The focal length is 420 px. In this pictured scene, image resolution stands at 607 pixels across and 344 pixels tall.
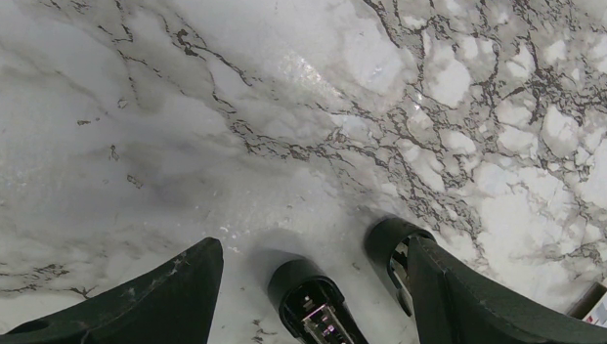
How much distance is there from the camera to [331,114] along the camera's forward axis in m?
0.180

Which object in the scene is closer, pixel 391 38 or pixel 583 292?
pixel 391 38

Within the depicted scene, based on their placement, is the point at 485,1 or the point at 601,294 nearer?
the point at 485,1

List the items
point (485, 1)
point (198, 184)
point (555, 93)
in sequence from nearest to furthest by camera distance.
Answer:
point (198, 184)
point (485, 1)
point (555, 93)

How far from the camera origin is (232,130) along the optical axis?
167 mm

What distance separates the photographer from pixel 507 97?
212 millimetres

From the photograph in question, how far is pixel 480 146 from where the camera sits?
216 millimetres

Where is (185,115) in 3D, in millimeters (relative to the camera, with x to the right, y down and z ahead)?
(-43, -20, 160)

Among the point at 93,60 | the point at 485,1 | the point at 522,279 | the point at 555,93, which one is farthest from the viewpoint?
the point at 522,279

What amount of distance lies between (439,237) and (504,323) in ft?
0.527

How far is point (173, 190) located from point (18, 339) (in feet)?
0.341

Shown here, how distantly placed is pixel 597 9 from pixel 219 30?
20.0 centimetres

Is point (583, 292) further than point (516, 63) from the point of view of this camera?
Yes

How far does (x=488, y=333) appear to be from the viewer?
7.2 cm

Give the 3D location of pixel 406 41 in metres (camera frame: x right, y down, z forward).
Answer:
(0.045, -0.056, 0.182)

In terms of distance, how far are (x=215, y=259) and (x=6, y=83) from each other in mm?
84

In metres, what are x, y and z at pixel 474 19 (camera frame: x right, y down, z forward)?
(0.079, -0.070, 0.191)

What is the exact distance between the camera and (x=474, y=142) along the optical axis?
214 millimetres

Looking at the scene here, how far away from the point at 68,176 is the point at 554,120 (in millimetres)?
239

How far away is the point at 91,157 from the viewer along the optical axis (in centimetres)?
15.3

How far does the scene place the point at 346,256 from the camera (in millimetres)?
206

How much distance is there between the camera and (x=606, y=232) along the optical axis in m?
0.285

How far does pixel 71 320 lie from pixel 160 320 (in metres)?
0.020
